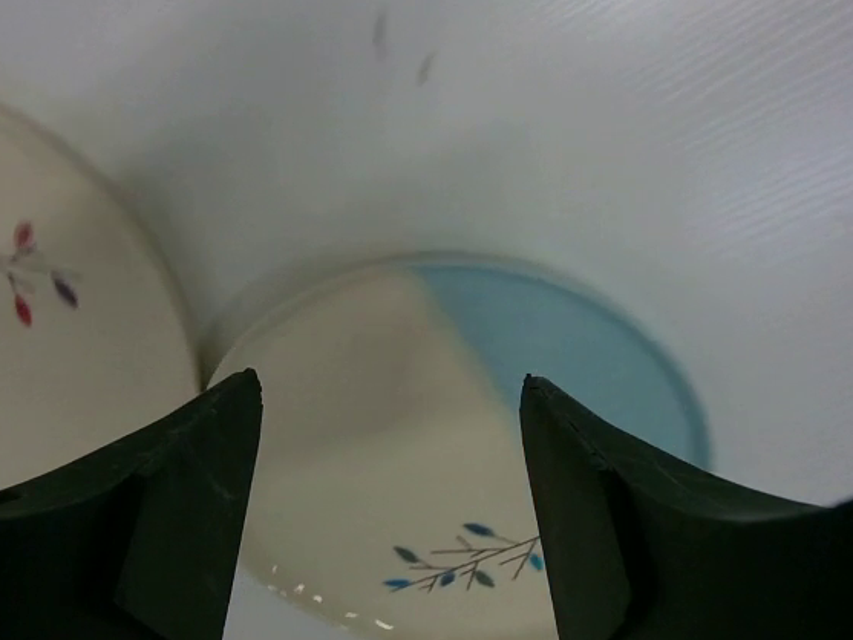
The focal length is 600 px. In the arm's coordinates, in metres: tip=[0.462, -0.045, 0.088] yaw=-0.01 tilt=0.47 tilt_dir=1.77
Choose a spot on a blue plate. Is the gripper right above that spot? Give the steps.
Blue plate: at (461, 435)
Spot straight below the gripper: (421, 287)
Offset right in the picture ≈ 0.016 m
Offset up in the picture ≈ -0.064 m
Picture right, in the arm's axes = (cos(yaw), sin(yaw)) = (cos(-0.01), sin(-0.01)) = (1.000, -0.010)
Picture up, in the arm's axes = (-sin(yaw), cos(yaw)) = (0.010, 1.000)
Move = offset right * picture right + offset up * picture up = 0.016 * (1.000, -0.010) + (-0.064) * (0.010, 1.000) = (0.015, -0.064) m
New position = tip + move = (0.462, -0.045) + (0.015, -0.064) = (0.477, -0.109) m
Distance to move = sqrt(0.015^2 + (-0.064)^2) = 0.066 m
Lined up (within 0.02 m)? 0.066 >= 0.02, so no
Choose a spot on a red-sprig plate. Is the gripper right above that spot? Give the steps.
Red-sprig plate: at (17, 360)
Spot straight below the gripper: (421, 287)
Offset right in the picture ≈ -0.161 m
Offset up in the picture ≈ -0.034 m
Picture right, in the arm's axes = (cos(yaw), sin(yaw)) = (cos(-0.01), sin(-0.01)) = (1.000, -0.010)
Picture up, in the arm's axes = (-sin(yaw), cos(yaw)) = (0.010, 1.000)
Move = offset right * picture right + offset up * picture up = -0.161 * (1.000, -0.010) + (-0.034) * (0.010, 1.000) = (-0.161, -0.032) m
New position = tip + move = (0.462, -0.045) + (-0.161, -0.032) = (0.301, -0.077) m
Distance to move = sqrt((-0.161)^2 + (-0.032)^2) = 0.164 m
Lined up (within 0.02 m)? 0.164 >= 0.02, so no
